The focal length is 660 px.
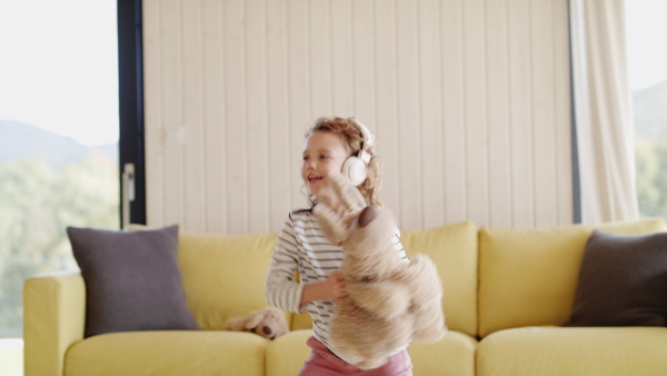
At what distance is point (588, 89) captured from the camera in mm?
3344

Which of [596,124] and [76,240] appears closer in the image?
[76,240]

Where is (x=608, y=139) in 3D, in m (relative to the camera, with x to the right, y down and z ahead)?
(1.35, -0.24, 3.25)

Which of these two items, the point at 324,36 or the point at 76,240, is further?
the point at 324,36

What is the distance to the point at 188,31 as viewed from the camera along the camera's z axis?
362 centimetres

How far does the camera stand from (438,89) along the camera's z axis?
3.50 metres

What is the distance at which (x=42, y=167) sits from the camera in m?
3.75

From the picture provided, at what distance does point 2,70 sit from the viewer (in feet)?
12.5

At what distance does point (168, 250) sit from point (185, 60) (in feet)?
3.85

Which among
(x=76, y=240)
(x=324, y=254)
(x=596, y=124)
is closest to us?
(x=324, y=254)

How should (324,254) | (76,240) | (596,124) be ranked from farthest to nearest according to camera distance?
(596,124), (76,240), (324,254)

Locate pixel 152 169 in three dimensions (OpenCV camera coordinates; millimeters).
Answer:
(-981, -100, 3604)

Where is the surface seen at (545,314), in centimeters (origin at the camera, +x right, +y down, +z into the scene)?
(88, 53, 277)

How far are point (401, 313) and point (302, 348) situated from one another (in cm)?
124

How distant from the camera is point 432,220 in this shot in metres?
3.46

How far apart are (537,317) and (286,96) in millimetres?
1708

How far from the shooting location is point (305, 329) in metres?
2.76

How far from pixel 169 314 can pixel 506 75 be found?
6.78ft

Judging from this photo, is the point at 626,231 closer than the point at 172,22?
Yes

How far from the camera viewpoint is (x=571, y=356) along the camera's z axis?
2230mm

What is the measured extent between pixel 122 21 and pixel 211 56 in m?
0.55

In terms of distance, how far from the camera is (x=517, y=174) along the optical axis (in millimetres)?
3441

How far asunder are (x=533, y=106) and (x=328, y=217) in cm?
249
